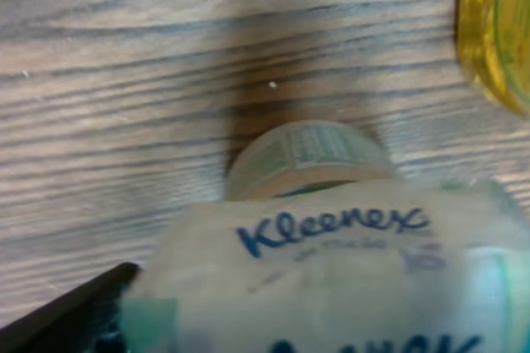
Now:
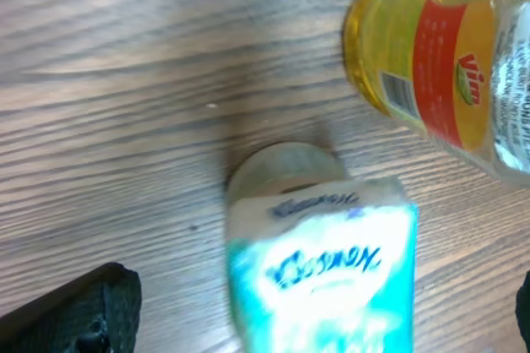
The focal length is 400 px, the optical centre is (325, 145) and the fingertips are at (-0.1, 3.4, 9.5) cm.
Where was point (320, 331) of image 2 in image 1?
out of view
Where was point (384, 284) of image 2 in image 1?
out of view
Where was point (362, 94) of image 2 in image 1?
[480, 83]
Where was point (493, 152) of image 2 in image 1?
out of view
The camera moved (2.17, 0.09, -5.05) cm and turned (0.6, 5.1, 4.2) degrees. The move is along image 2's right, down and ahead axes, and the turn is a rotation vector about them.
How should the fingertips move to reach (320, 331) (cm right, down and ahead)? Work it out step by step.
In image 1: out of view, so can't triangulate
Estimated depth ≈ 10.3 cm
Right of the camera = (x - centre x) · depth / focal length = (320 - 325) · 10.3 / 400 = -0.1 cm
Down from the camera = (y - centre y) · depth / focal length = (331 - 145) · 10.3 / 400 = 4.8 cm
Offset = (right, down, depth) - fingertips = (-0.1, 4.8, 10.3) - (-0.1, 3.4, 9.5) = (0.0, 1.4, 0.8) cm
Would closing now pinch that exact spot? maybe
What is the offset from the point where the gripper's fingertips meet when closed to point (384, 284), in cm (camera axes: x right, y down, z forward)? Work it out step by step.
In image 1: out of view, so can't triangulate
Estimated depth ≈ 10.7 cm
Right of the camera = (x - centre x) · depth / focal length = (384 - 325) · 10.7 / 400 = 1.6 cm
Down from the camera = (y - centre y) · depth / focal length = (284 - 145) · 10.7 / 400 = 3.7 cm
Offset = (right, down, depth) - fingertips = (1.6, 3.7, 10.7) - (-0.1, 3.4, 9.5) = (1.7, 0.3, 1.2) cm
Would closing now pinch that exact spot? maybe
